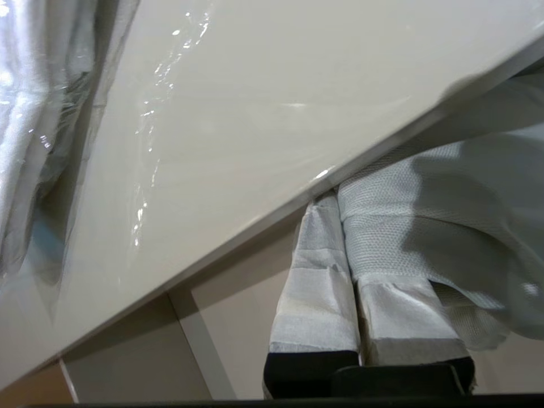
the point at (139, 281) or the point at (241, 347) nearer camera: the point at (139, 281)
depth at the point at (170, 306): 598 millimeters
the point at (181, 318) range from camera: 594 millimeters
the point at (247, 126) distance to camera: 184 millimeters
